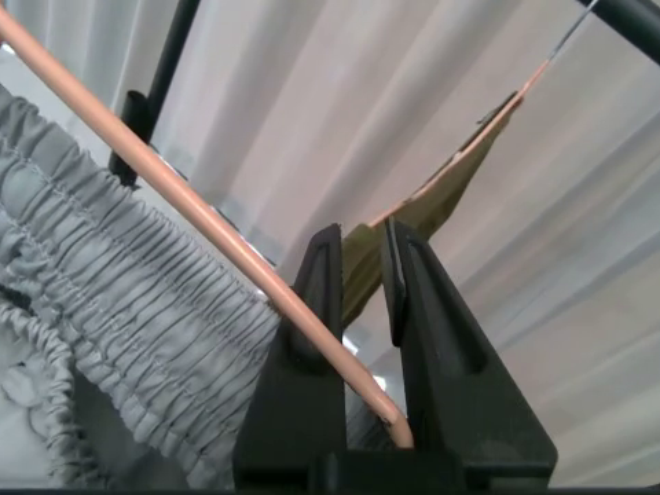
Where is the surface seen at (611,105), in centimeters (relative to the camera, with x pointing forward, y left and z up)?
(88.8, -56.2, 28.5)

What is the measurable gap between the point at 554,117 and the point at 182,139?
45.70 inches

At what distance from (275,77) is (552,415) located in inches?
47.81

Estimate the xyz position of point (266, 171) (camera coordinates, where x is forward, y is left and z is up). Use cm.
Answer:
(143.7, 20.7, 24.7)

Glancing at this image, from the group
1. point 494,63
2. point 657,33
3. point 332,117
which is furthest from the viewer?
point 332,117

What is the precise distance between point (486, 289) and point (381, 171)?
0.414m

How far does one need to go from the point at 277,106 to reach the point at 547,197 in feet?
2.599

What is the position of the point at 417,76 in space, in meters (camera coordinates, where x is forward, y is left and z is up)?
(1.071, -0.209, 0.412)

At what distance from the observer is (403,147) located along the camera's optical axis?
115.1cm

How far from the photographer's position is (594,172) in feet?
3.131

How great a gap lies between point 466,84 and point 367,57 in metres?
0.264

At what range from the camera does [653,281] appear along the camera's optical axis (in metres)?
0.984

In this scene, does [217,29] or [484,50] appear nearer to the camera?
[484,50]

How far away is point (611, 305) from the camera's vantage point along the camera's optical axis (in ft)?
3.435

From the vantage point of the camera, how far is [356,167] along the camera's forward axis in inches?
48.34

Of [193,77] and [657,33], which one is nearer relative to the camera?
[657,33]

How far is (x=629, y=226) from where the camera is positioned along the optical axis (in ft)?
3.155

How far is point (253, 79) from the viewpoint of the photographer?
1.265 meters

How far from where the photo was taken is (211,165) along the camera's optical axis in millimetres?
1445

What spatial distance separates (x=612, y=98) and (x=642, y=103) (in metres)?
0.053

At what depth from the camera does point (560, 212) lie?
1.011 m

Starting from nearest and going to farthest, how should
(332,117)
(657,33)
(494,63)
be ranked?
(657,33)
(494,63)
(332,117)
